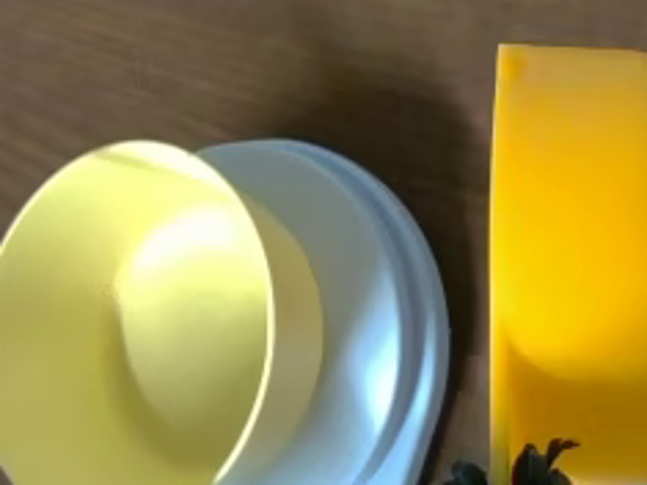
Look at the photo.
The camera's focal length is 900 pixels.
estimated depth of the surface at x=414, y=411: 29.3 cm
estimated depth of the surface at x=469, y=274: 31.5 cm
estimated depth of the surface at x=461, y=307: 31.4 cm
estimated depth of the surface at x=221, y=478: 25.4 cm
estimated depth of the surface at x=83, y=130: 42.8 cm
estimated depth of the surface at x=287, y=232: 28.6 cm
